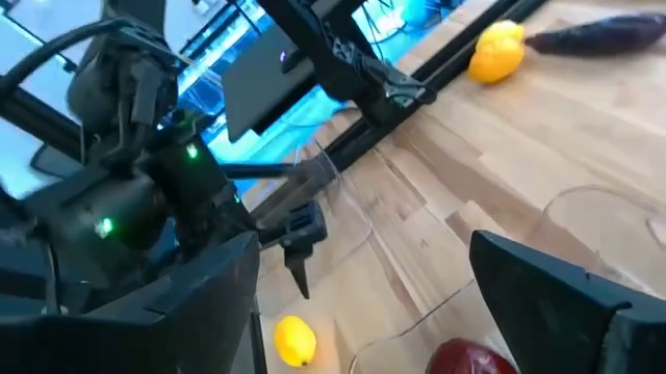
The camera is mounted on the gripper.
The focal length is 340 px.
**Check if point (40, 226) is closer to camera than point (29, 158).**
yes

**Let me check the distance from point (629, 248) to point (41, 83).**
3441 mm

**Give the 3D distance separating point (40, 226) and point (296, 95).**
691 mm

**Could you estimate how far point (629, 248) is from the camera?**
305 mm

**Estimate depth: point (488, 248).**
96 mm

**Between point (296, 95) and point (41, 83), which is further from where the shot was taken?**
point (41, 83)

**Does the gap between the lens and point (321, 303) exceed 300 mm?**
yes

